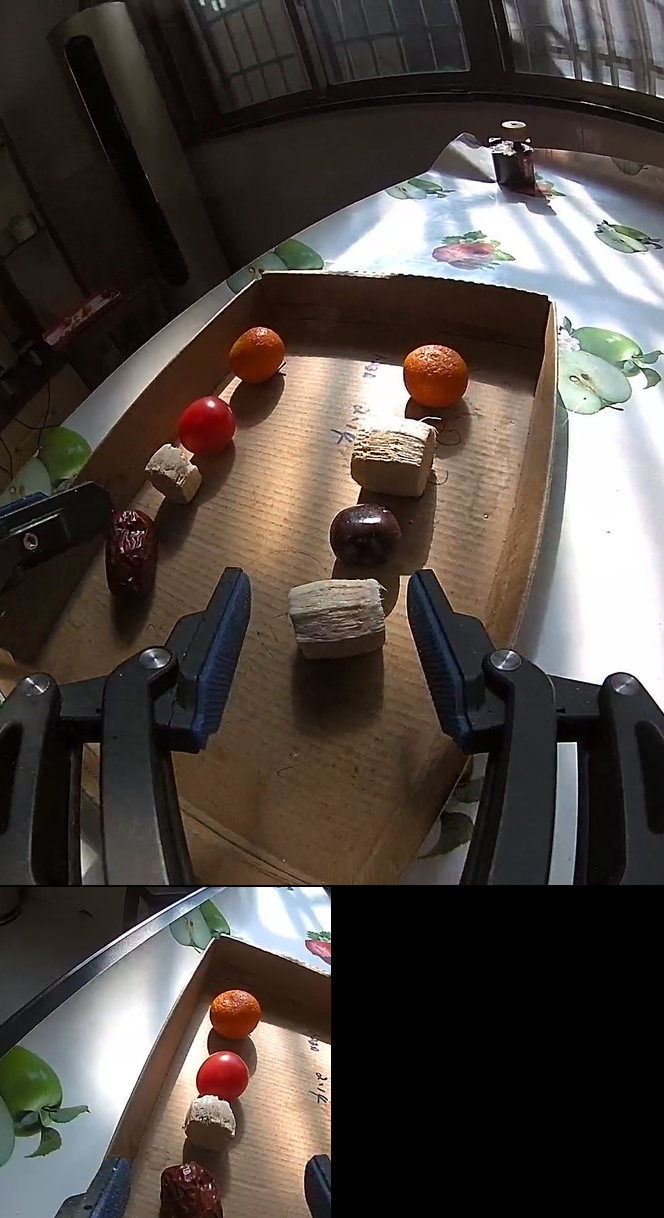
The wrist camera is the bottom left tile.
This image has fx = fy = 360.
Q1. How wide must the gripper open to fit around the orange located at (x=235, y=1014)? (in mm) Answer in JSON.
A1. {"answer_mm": 35}

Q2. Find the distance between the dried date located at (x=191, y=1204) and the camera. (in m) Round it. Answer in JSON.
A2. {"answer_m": 0.16}

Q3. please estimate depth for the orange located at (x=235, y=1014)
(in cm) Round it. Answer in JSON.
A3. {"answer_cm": 24}

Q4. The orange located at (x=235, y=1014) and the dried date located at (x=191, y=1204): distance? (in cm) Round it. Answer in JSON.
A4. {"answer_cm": 13}

